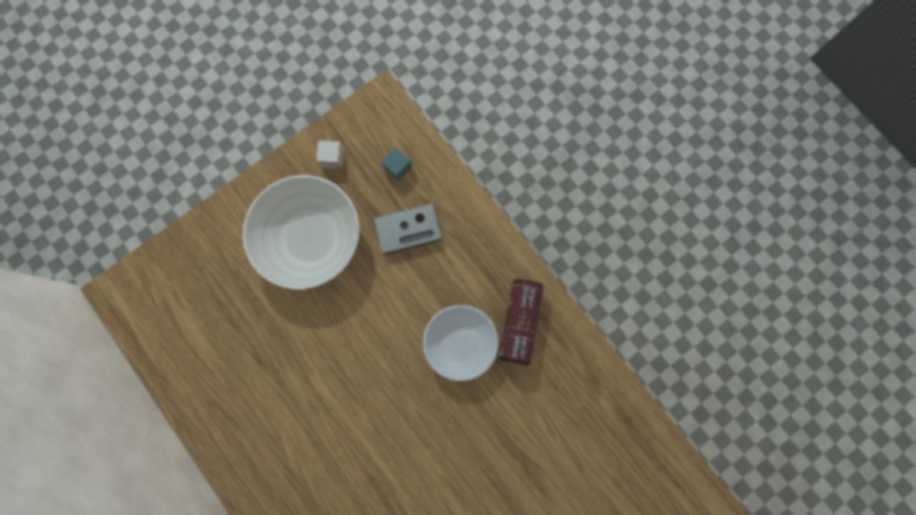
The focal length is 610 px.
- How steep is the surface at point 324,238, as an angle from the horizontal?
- 0 degrees
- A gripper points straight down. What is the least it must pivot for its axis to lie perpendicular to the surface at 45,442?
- 90 degrees
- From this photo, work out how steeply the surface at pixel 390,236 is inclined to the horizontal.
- 0 degrees
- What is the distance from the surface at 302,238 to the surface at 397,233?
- 17 cm
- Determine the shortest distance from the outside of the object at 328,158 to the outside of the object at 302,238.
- 4 cm
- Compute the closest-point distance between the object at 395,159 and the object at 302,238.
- 9 cm
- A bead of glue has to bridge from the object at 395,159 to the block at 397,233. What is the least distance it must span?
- 6 cm
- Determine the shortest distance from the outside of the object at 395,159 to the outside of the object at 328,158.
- 7 cm
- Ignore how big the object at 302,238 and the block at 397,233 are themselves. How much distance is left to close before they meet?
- 4 cm
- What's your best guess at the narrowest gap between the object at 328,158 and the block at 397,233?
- 11 cm
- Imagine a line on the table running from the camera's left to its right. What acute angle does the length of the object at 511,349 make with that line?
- 79 degrees
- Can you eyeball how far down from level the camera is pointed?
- 80 degrees
